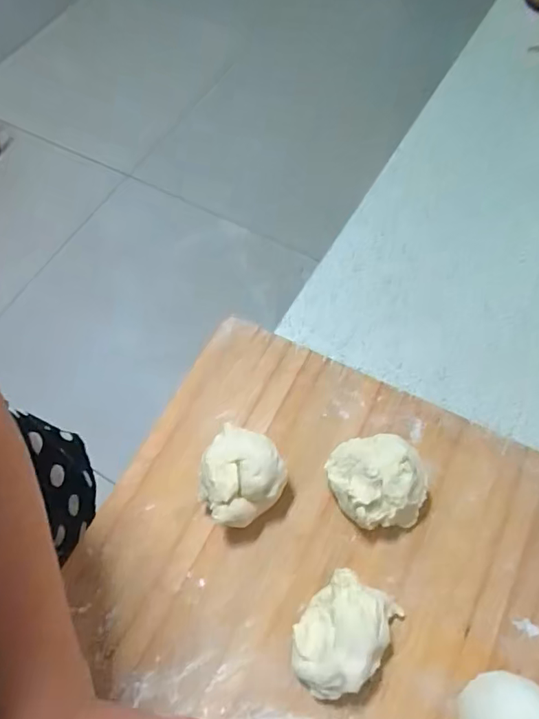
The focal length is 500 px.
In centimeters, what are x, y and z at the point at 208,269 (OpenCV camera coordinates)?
(-20.1, -29.6, 166.1)

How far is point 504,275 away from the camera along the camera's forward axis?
52.5 centimetres

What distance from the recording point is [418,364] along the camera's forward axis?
489 mm

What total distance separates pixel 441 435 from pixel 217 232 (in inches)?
49.44

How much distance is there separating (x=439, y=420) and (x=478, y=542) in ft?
0.336

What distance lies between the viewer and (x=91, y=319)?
1.875m

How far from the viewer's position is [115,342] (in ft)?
6.175

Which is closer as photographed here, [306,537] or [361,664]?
[361,664]

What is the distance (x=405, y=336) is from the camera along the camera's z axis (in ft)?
1.644

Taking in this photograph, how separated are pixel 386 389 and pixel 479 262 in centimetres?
18.3

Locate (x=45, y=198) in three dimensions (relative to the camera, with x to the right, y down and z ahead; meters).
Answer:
(-0.813, -0.582, 1.819)

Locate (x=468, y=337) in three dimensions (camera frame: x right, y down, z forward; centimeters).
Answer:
(19.6, -2.1, 49.7)

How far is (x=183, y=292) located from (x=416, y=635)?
1.489 m

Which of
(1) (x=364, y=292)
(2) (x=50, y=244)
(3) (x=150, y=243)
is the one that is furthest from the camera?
(2) (x=50, y=244)

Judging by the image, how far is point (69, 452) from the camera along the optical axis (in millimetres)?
629

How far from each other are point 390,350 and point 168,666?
0.330 m

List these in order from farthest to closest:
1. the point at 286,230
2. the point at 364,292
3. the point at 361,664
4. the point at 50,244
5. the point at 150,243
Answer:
the point at 50,244
the point at 150,243
the point at 286,230
the point at 364,292
the point at 361,664

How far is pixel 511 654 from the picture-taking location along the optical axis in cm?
36.3

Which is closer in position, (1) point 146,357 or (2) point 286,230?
(2) point 286,230

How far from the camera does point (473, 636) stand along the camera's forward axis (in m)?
0.369

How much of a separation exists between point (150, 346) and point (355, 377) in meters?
1.488

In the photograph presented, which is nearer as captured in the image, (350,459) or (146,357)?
(350,459)

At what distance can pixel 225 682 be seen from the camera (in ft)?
1.196
